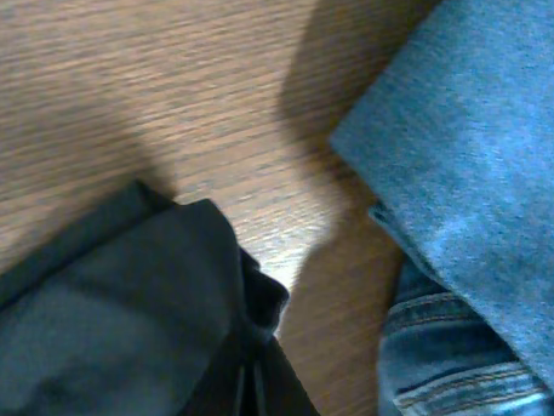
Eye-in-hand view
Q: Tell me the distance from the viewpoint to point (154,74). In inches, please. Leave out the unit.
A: 5.4
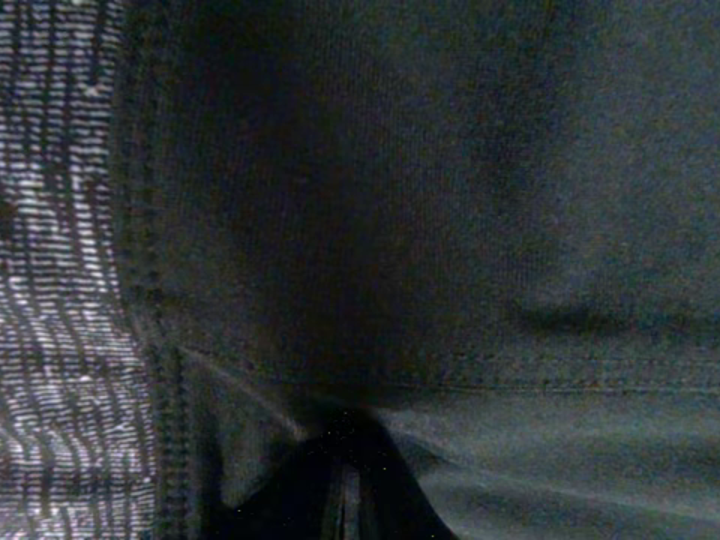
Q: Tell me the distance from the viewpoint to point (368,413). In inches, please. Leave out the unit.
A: 3.6
